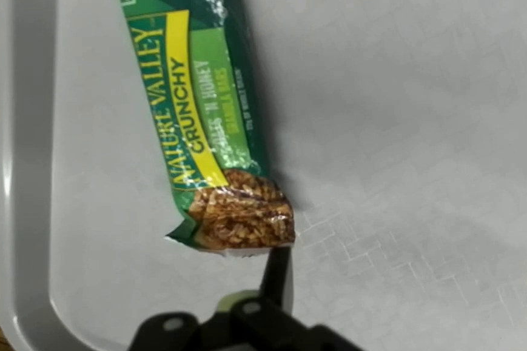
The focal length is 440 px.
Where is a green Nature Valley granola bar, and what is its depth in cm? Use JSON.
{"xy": [188, 30], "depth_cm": 15.7}
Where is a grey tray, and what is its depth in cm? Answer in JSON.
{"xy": [482, 120], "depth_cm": 18.8}
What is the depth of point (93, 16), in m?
0.18
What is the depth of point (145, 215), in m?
0.21
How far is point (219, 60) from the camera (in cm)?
16.2
